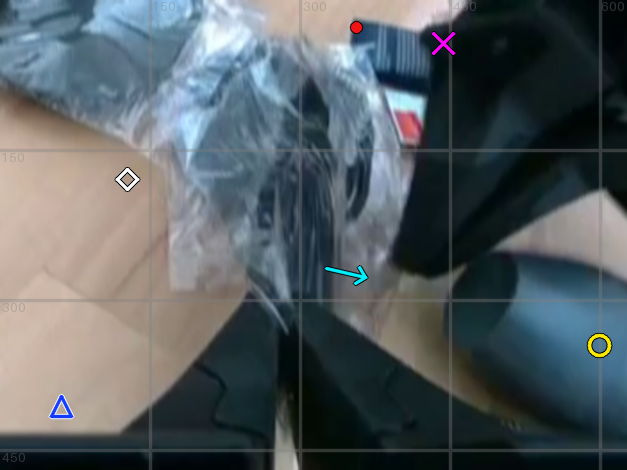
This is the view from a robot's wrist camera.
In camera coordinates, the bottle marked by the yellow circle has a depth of 16.9 cm.
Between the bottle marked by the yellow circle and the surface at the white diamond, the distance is 14.3 cm.
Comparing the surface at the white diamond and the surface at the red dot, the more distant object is the surface at the red dot.
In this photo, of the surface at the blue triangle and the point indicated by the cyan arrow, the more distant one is the point indicated by the cyan arrow.
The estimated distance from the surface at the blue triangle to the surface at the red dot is 22.7 cm.
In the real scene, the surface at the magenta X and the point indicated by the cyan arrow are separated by 7.7 cm, point to point.
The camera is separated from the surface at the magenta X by 18.6 cm.
